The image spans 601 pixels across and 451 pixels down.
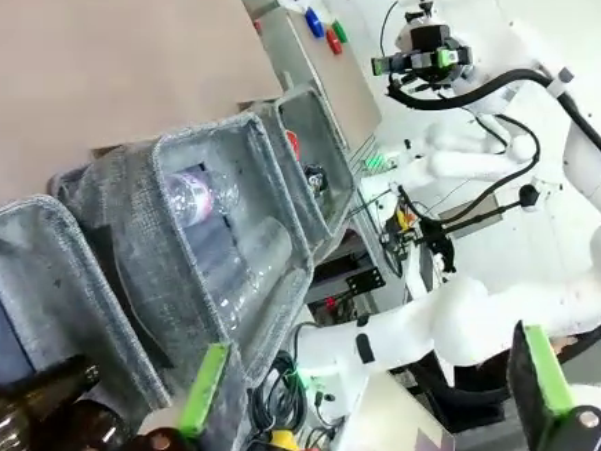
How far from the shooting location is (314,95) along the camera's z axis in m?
0.927

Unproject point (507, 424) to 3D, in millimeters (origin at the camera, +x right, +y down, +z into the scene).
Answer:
(1585, 1515, 3385)

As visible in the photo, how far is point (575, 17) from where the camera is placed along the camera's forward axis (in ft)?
8.713

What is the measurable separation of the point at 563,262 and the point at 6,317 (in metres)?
3.626

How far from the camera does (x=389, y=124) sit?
3.009 m

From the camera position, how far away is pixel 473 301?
811 millimetres

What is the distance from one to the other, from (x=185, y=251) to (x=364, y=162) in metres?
1.879

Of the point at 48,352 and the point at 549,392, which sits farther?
the point at 48,352

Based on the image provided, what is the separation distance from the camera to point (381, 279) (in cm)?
211.0

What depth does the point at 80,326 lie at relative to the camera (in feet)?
1.064

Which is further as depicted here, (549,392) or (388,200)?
(388,200)

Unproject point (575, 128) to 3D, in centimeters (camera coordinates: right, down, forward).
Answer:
(43.6, -15.0, 69.9)

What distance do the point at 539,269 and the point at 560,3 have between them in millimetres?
1836

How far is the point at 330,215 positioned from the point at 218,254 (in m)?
0.290

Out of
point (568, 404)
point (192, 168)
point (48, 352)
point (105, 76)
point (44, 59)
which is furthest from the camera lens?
point (192, 168)

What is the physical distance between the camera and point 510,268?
131.84 inches

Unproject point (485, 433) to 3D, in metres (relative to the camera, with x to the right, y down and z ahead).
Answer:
(1.409, 1.577, 3.389)

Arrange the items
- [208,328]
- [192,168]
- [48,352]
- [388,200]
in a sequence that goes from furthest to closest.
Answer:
[388,200], [192,168], [208,328], [48,352]

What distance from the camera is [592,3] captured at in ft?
8.489

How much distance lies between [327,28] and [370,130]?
1.652 ft

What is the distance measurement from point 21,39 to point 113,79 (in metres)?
0.130

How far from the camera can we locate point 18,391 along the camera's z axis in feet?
0.856

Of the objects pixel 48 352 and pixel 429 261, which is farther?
pixel 429 261
